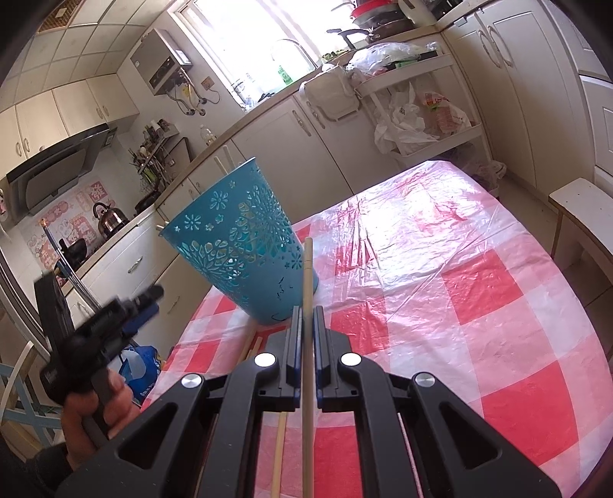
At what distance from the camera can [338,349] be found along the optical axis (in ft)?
0.288

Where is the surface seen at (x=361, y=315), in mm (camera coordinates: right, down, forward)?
(47, 52, 202)

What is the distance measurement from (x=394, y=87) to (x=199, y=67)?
1493 mm

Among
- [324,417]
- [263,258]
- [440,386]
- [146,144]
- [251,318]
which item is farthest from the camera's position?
[146,144]

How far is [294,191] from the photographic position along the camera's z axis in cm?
113.6

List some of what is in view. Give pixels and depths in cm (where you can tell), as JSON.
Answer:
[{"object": "white stool", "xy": [582, 214]}, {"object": "bin", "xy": [245, 245], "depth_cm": 21.0}, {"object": "single chopstick", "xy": [307, 276], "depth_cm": 14.7}]

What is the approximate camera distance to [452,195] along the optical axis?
0.811ft

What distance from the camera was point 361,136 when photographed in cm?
90.8

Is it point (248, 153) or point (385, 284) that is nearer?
point (385, 284)

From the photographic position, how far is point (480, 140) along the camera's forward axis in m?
0.637

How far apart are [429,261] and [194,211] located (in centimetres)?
21.5

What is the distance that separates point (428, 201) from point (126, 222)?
1747 millimetres

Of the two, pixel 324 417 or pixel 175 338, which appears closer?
pixel 324 417

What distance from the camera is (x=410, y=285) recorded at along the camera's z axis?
0.632 ft

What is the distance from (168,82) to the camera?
3.768ft

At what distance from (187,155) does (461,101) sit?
1.791 metres

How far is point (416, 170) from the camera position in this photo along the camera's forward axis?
1.148 ft

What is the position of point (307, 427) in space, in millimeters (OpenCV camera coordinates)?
(0, 85, 95)
